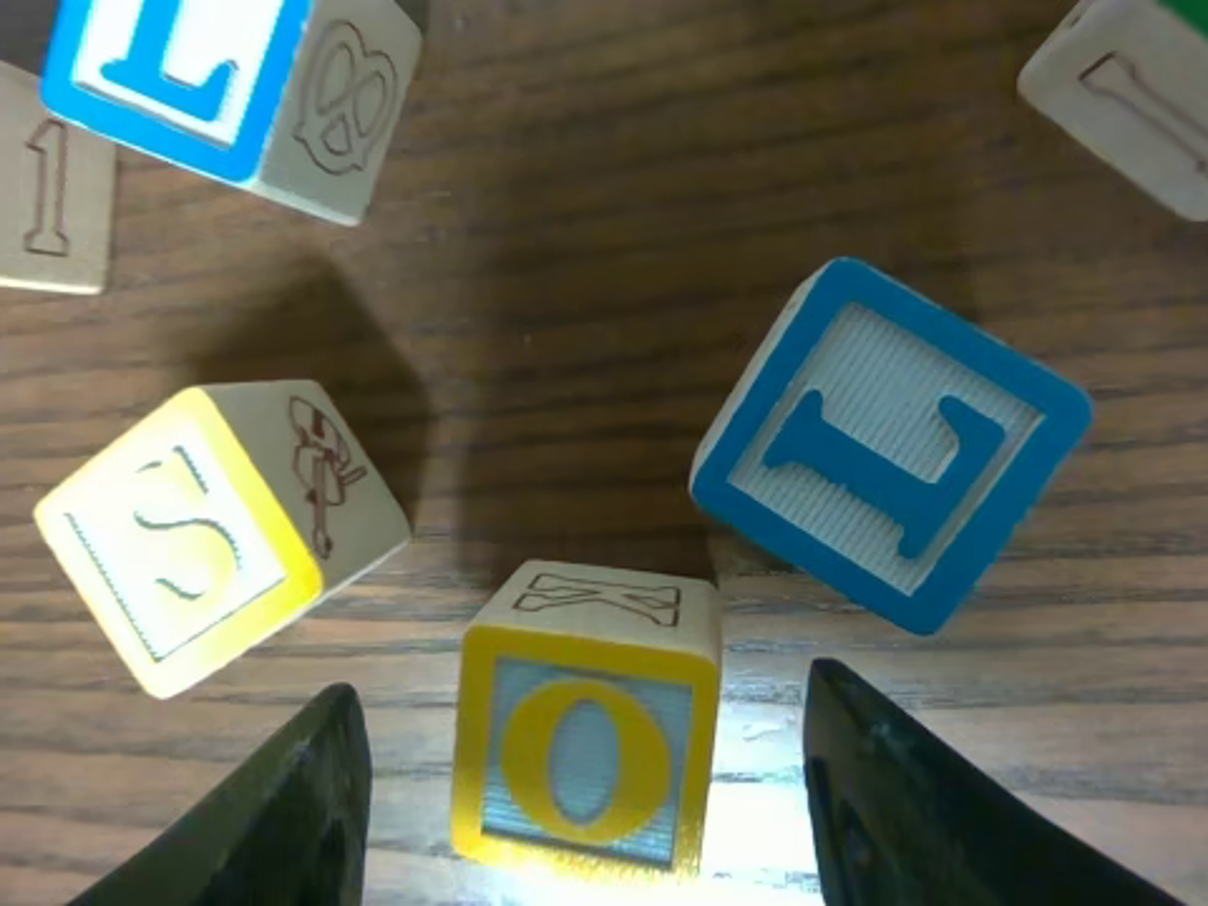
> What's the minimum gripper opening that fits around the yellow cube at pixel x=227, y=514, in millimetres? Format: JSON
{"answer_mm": 40}
